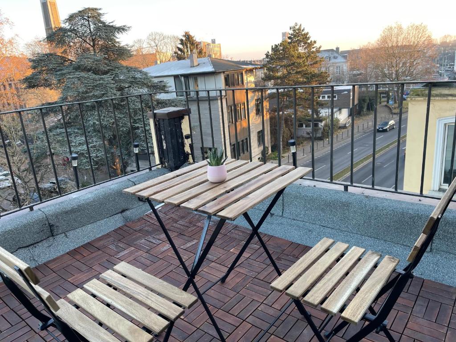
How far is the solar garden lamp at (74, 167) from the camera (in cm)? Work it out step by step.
Endpoints: (75, 153), (77, 188)
True size ≈ 34.3 cm
Size in the image = √((77 - 75)² + (188 - 153)²) = 35 px
Focal length ≈ 320 px
Depth = focal length × true size / size in the image = 320 × 34.3 / 35 = 313.6 cm
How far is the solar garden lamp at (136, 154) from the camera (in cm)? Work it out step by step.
Endpoints: (136, 142), (137, 170)
True size ≈ 31.3 cm
Size in the image = √((137 - 136)² + (170 - 142)²) = 28 px
Depth = focal length × true size / size in the image = 320 × 31.3 / 28 = 357.7 cm
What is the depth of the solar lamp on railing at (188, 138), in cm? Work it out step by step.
Endpoints: (187, 133), (192, 162)
True size ≈ 34.6 cm
Size in the image = √((192 - 187)² + (162 - 133)²) = 29 px
Depth = focal length × true size / size in the image = 320 × 34.6 / 29 = 381.8 cm
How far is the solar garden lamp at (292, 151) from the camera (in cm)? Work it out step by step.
Endpoints: (292, 138), (294, 167)
True size ≈ 24.9 cm
Size in the image = √((294 - 292)² + (167 - 138)²) = 29 px
Depth = focal length × true size / size in the image = 320 × 24.9 / 29 = 274.8 cm
